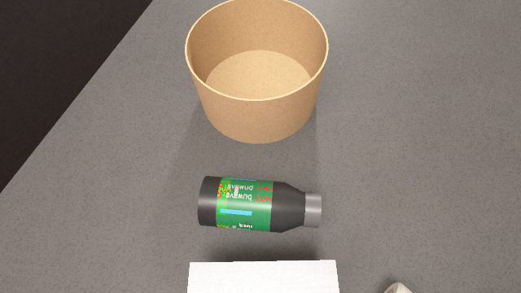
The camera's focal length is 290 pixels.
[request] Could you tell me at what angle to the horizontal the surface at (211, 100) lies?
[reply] About 89 degrees
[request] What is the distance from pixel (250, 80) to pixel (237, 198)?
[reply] About 158 millimeters
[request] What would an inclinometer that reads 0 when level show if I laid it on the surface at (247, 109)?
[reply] About 90 degrees
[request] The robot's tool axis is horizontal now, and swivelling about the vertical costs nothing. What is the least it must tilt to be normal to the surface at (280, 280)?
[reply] About 90 degrees
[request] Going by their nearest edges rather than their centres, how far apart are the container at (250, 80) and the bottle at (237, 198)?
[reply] About 49 millimeters
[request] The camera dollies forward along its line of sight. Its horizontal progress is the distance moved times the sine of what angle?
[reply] About 27 degrees
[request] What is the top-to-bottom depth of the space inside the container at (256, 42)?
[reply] About 72 millimeters
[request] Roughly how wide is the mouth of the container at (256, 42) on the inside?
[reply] About 128 millimeters
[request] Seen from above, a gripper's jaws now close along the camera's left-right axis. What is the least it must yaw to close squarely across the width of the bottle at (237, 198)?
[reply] About 82 degrees
